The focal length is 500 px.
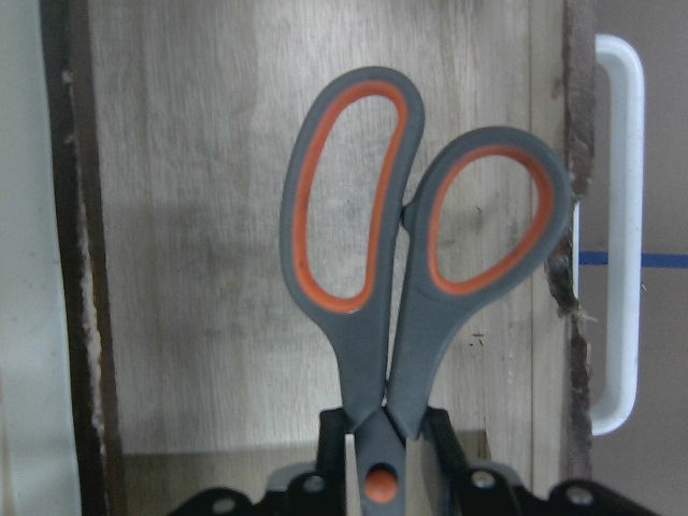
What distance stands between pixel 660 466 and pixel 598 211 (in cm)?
19.8

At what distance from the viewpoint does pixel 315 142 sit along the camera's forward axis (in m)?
0.144

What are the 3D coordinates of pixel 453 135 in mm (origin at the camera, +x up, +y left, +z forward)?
(58, -50, 233)

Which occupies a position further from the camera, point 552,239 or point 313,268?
point 313,268

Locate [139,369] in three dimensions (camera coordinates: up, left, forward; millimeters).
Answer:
(-53, 101, 244)

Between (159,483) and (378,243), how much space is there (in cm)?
19.2

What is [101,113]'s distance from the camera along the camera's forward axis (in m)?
0.228

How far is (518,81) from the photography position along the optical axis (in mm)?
203

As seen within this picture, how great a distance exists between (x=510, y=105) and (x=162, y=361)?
199mm

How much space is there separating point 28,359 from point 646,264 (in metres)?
0.370

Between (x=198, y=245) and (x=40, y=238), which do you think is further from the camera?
(x=198, y=245)

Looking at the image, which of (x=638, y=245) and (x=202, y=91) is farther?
(x=202, y=91)

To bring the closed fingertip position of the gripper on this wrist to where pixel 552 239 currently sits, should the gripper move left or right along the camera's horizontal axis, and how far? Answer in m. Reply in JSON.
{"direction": "right", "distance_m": 0.046}

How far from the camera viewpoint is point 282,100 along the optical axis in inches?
8.98

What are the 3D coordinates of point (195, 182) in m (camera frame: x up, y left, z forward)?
(0.036, 0.070, 0.232)

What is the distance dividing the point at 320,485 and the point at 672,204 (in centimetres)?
34.1

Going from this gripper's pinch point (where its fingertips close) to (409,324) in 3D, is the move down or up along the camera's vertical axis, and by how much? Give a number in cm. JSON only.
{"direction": "up", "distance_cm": 3.9}

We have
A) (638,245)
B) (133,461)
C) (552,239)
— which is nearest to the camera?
(552,239)

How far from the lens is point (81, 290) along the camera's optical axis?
0.513 ft

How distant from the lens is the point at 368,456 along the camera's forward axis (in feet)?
0.497

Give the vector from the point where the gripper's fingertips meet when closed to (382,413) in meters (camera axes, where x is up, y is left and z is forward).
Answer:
(0.012, 0.001, -0.012)

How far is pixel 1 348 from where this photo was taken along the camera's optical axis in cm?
14.2

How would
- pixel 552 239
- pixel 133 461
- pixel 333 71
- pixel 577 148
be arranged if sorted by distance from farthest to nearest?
pixel 133 461
pixel 333 71
pixel 577 148
pixel 552 239

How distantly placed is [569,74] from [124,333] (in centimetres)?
22.0

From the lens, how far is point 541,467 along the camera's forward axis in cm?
20.7

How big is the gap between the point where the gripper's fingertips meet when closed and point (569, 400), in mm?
74

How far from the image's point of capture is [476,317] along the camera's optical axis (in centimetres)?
24.7
